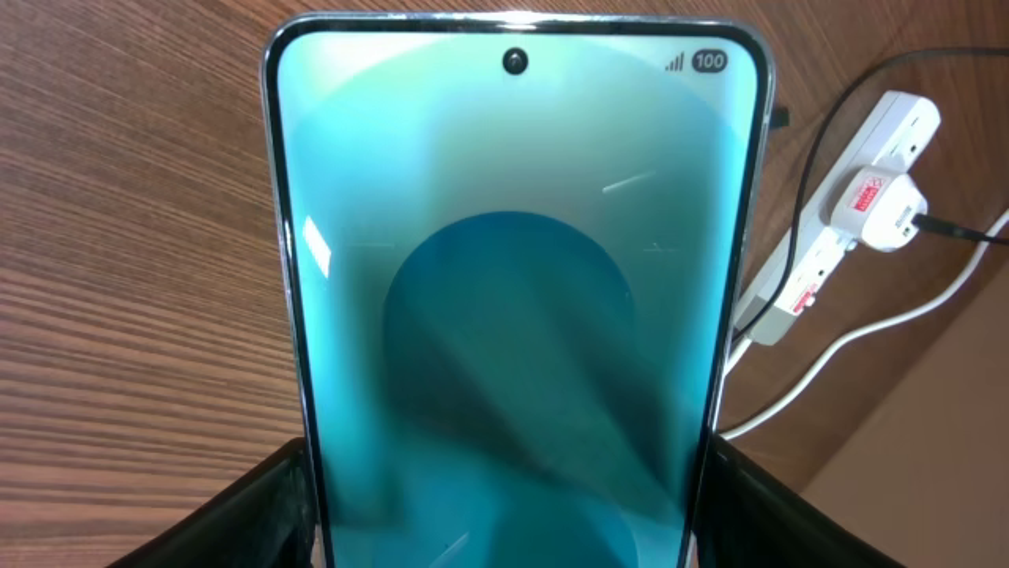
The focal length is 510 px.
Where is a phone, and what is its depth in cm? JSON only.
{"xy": [516, 150], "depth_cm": 7.2}
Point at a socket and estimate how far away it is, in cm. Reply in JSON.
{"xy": [899, 128], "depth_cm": 35.0}
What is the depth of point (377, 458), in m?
0.089
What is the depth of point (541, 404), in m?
0.086
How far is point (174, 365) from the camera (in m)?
0.236
